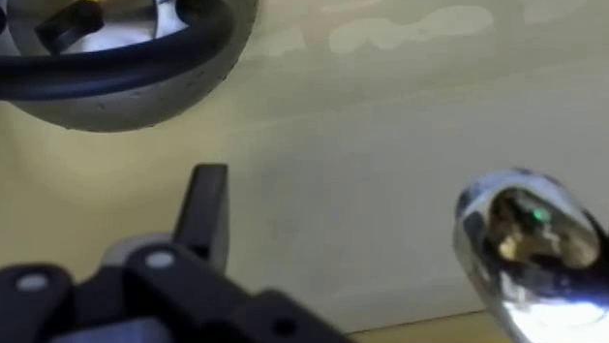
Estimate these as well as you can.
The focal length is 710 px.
Prompt: Depth check: is the point at <171, 19> in front of the point at <259, 117> from the camera's point of view? Reply YES or NO.
Response: YES

Prompt: How far does the point at <212, 81> lie from the point of view of this shot in inches? Roughly is fine.
Response: Close to 17 inches.

Prompt: Say which is more distant from the camera: the point at <9, 323> or the point at <393, 27>.
Response: The point at <393, 27>, it's more distant.

Prompt: Is the point at <450, 53> more distant from the camera than 10 inches? Reply YES or NO.
Response: YES

